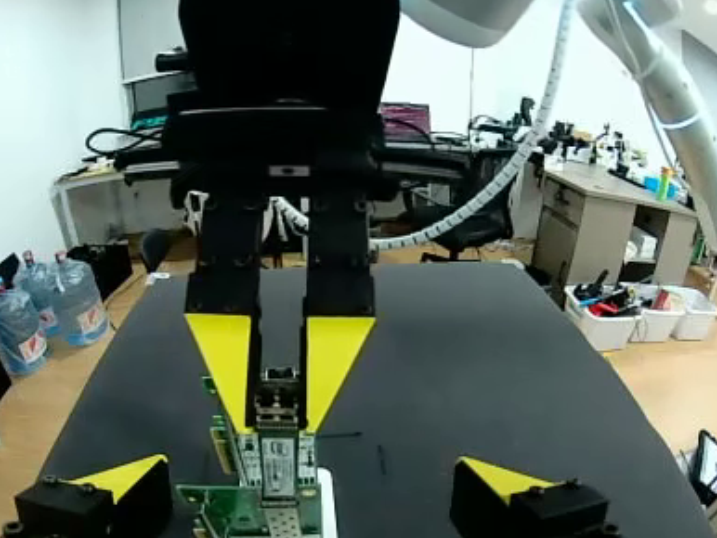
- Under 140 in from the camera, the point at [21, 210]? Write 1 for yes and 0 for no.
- 1
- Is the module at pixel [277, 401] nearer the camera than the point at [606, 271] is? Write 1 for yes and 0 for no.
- 1
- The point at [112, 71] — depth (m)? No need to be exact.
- 2.51 m.
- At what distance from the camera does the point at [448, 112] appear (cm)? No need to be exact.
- 281 cm.
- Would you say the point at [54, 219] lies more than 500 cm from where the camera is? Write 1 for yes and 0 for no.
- 0
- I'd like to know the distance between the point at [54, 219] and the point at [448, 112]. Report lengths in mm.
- 2971 mm.
